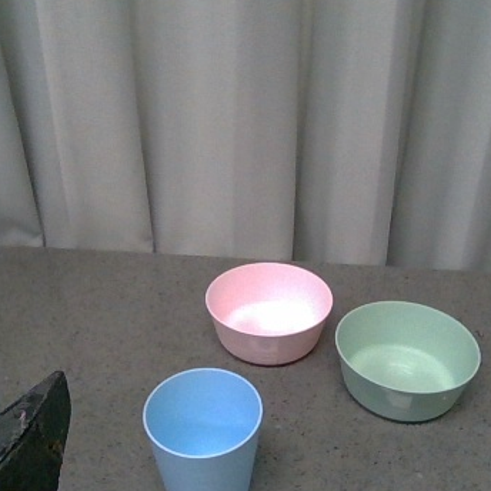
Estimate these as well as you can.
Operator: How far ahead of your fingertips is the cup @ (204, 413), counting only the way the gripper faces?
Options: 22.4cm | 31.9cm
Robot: 22.4cm
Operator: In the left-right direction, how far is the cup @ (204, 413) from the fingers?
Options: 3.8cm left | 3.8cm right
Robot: 3.8cm left
